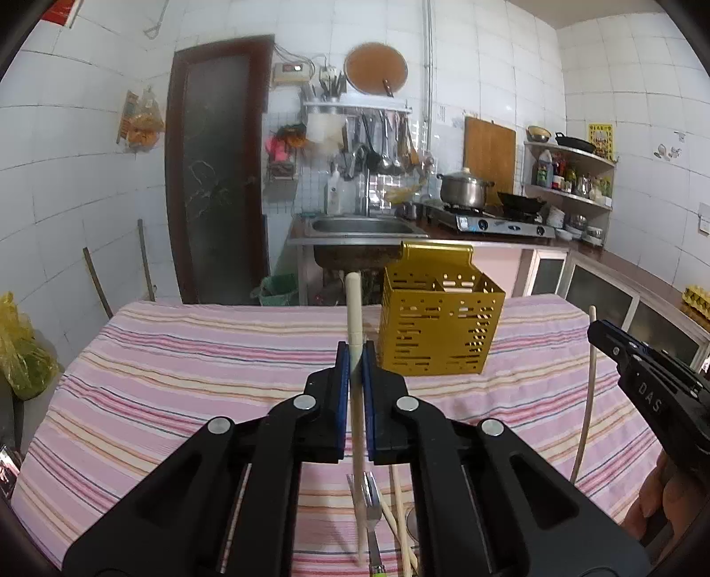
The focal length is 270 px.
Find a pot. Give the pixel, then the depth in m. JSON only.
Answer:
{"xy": [465, 190], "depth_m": 1.191}

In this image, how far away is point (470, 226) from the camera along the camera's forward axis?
115.0 centimetres

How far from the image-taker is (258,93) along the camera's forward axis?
47.04 inches

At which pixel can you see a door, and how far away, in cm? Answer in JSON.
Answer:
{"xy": [217, 178], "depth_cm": 136.4}

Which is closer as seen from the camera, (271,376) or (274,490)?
(274,490)

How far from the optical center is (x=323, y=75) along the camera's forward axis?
1.180 m

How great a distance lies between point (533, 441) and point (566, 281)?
1476 millimetres

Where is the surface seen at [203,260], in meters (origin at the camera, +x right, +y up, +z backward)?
(-0.959, 0.142, -1.545)

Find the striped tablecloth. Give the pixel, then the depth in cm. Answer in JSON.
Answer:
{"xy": [177, 377], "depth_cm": 29.9}

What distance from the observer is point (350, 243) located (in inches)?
40.16

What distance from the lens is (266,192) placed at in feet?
4.702

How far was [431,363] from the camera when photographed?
1.140 feet

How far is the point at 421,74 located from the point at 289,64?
775 millimetres

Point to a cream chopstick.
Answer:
(353,306)

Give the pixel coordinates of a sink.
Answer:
[364,226]

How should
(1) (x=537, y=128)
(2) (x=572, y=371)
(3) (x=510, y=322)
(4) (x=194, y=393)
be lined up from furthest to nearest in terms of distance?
1. (1) (x=537, y=128)
2. (3) (x=510, y=322)
3. (2) (x=572, y=371)
4. (4) (x=194, y=393)

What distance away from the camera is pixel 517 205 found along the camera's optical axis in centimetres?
129.6

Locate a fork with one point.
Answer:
(370,502)

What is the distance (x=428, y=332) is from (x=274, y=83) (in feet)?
5.053

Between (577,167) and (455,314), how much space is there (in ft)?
6.758

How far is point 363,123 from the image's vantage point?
1.302m

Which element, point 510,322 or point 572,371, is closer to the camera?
point 572,371

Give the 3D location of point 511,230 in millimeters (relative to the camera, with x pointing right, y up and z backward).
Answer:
(785, 261, -1196)
